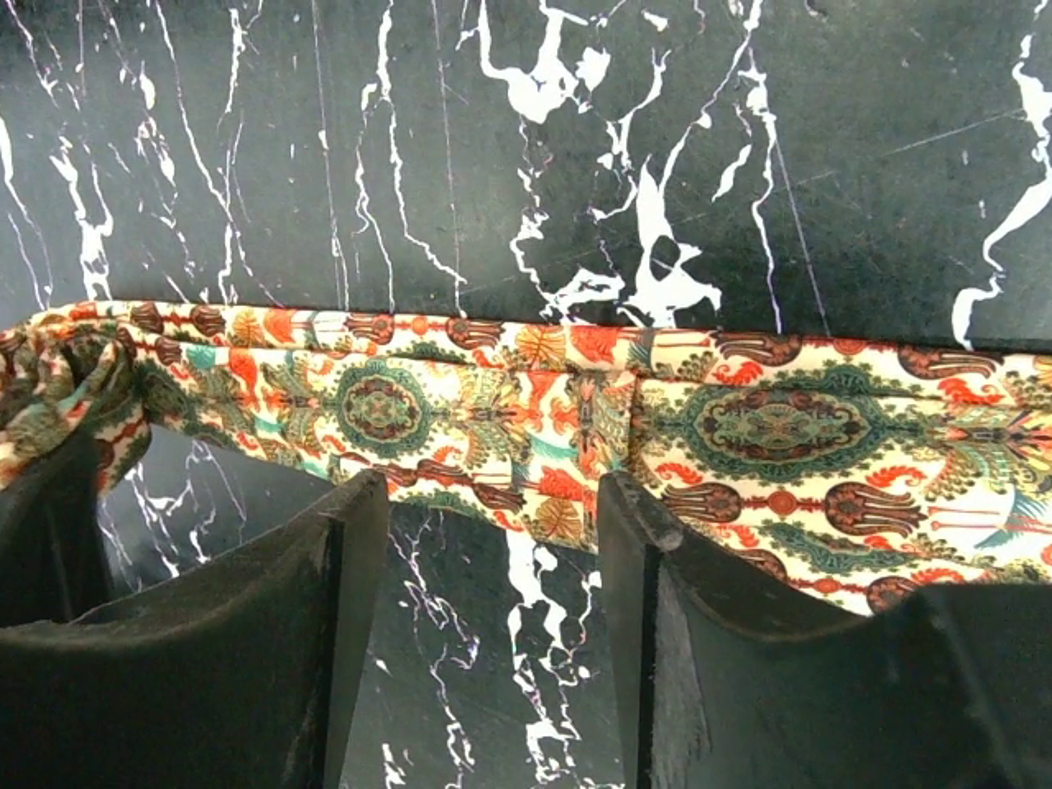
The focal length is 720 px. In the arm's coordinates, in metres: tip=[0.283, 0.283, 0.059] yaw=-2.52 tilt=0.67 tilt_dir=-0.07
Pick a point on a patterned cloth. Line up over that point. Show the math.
Patterned cloth: pixel (890, 467)
Going straight down, the gripper lands at: (558, 425)
Offset right in the picture ≈ 0.073 m
Offset up in the picture ≈ 0.007 m (measured parallel to the ground, though from here the point appears below the landing spot)
Picture right, in the arm's axes = (cos(yaw), sin(yaw)) = (cos(-2.52), sin(-2.52)) = (-0.813, -0.582)
Picture up, in the arm's axes = (-sin(yaw), cos(yaw)) = (0.582, -0.813)
Move = offset right × picture right + offset up × picture up = 0.073 × (-0.813, -0.582) + 0.007 × (0.582, -0.813) = (-0.055, -0.048) m
New position = tip + move = (0.283, 0.283) + (-0.055, -0.048) = (0.228, 0.235) m
Length of the move = √((-0.055)² + (-0.048)²) = 0.073 m
Lined up already (within 0.02 m)? 0.073 ≥ 0.02, so no
